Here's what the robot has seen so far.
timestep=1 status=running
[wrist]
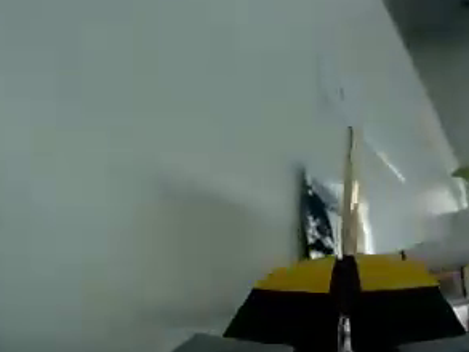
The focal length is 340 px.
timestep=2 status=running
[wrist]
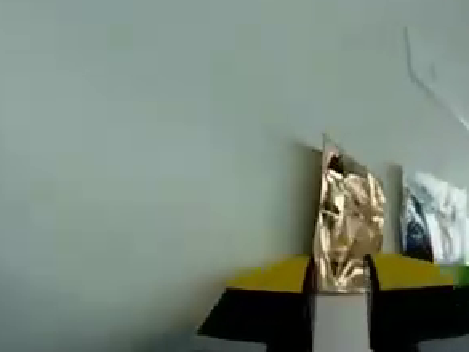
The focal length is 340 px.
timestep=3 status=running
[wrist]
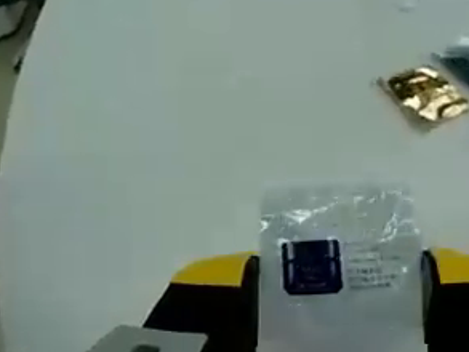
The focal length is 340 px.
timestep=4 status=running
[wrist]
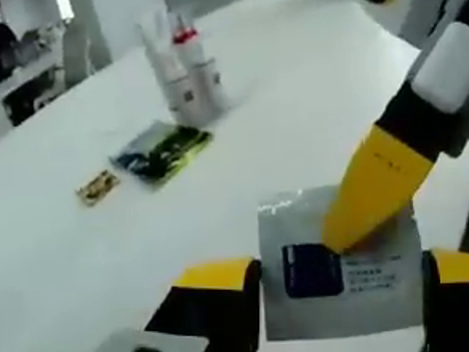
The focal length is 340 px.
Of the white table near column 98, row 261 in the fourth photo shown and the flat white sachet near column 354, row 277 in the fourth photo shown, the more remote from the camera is the white table.
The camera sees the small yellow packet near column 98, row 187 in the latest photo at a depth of 0.468 meters.
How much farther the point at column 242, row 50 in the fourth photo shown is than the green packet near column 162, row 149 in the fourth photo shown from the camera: 0.278 meters.
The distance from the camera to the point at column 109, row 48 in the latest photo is 2.656 meters.
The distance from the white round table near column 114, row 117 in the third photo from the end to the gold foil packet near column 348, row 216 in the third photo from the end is 0.094 meters.
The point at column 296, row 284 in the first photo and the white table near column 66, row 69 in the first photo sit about 0.109 meters from each other.
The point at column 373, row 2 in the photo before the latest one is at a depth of 0.326 meters.
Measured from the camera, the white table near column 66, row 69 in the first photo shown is 0.115 meters away.
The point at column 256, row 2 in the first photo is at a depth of 0.235 meters.
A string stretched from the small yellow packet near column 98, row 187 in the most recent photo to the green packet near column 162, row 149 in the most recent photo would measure 0.113 meters.
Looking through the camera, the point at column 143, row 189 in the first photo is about 0.137 meters away.
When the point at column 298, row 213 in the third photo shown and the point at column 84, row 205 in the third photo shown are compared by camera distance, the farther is the point at column 84, row 205 in the third photo shown.
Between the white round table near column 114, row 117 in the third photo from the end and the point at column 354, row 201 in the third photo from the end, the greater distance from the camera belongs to the point at column 354, row 201 in the third photo from the end.
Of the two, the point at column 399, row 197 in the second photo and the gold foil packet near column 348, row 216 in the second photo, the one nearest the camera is the gold foil packet near column 348, row 216 in the second photo.
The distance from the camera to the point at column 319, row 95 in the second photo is 0.159 meters.
